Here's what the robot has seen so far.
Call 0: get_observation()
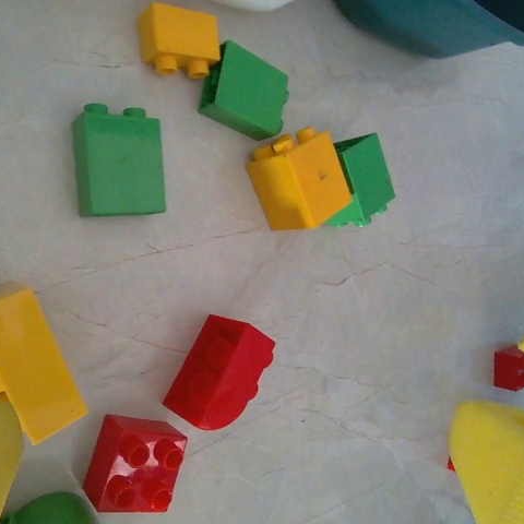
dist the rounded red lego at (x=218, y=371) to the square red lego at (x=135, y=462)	0.047 meters.
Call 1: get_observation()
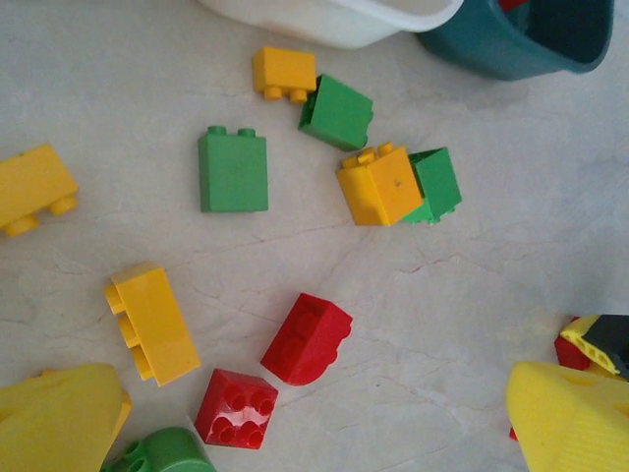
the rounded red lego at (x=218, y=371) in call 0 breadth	0.036 meters.
